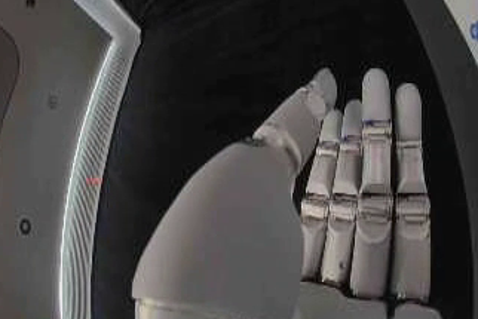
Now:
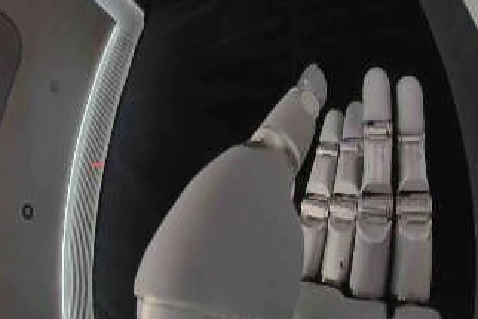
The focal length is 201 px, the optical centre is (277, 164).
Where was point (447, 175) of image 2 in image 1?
[442, 180]
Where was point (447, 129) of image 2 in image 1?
[440, 135]
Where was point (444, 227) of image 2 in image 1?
[440, 227]
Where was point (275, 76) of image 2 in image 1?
[270, 90]
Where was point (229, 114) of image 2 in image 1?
[226, 129]
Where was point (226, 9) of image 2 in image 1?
[221, 25]
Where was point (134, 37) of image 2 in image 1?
[131, 54]
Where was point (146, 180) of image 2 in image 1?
[144, 195]
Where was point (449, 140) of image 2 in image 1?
[442, 145]
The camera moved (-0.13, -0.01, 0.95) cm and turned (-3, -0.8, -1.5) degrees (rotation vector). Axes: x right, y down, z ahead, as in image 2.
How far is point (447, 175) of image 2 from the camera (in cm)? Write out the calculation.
Match in image 1: (442, 180)
Lens distortion: too large to triangulate
Depth ≈ 43.1 cm
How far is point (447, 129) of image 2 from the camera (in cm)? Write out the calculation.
Match in image 1: (440, 135)
Lens distortion: too large to triangulate
Depth ≈ 45.0 cm
